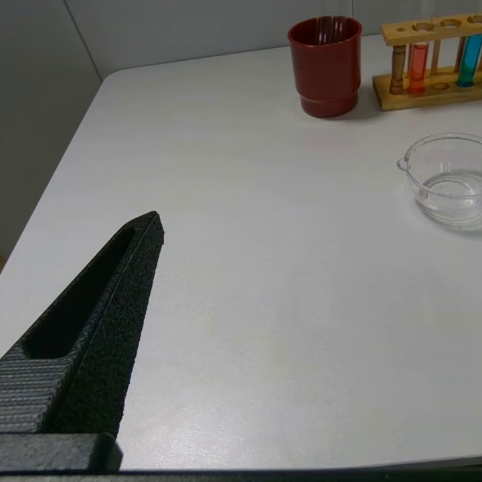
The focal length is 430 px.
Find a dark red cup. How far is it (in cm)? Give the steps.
Pixel: (325, 62)
Endpoints: (293, 67), (359, 67)
Size in the image = 359 - 293 = 66 px
Actual size: about 7.4 cm
Depth = focal length * actual size / size in the image = 430 * 7.4 / 66 = 48.2 cm
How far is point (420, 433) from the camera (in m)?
0.26
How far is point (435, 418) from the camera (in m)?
0.27
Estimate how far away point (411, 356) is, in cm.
29.5
